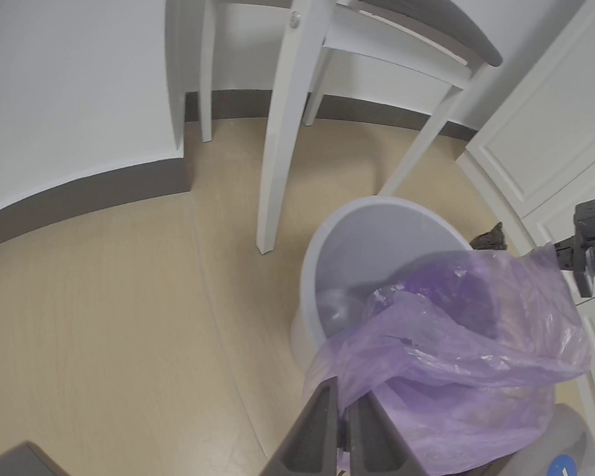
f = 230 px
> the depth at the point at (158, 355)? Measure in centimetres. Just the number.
31.6
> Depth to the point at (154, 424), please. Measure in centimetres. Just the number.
25.6
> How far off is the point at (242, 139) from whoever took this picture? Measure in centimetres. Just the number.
62.6
